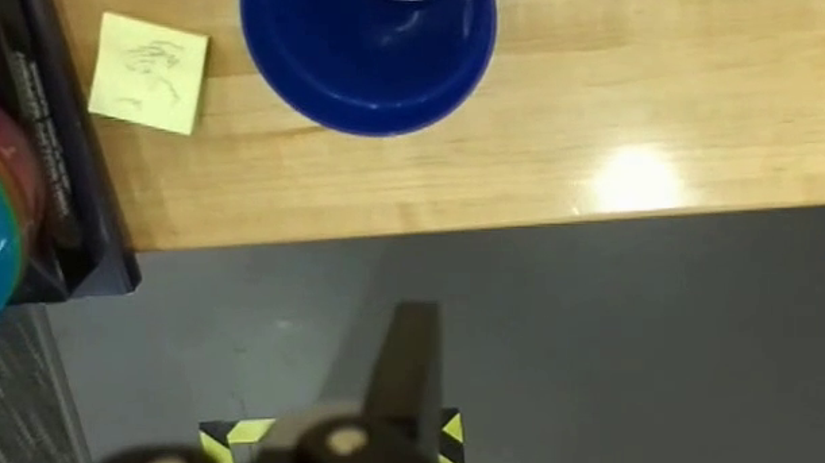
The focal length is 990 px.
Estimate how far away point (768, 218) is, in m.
1.63
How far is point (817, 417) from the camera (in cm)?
181.3
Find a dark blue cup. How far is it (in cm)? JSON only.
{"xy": [369, 6], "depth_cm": 46.3}
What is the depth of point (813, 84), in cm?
51.7
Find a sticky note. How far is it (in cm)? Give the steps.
Pixel: (147, 80)
Endpoints: (98, 62), (201, 85)
Span in the image = sqrt((201 - 98)**2 + (85 - 62)**2) = 106 px
True span ~ 5.0 cm
Distance from the camera = focal length * true span / span in the image = 990 * 5.0 / 106 = 46.7 cm
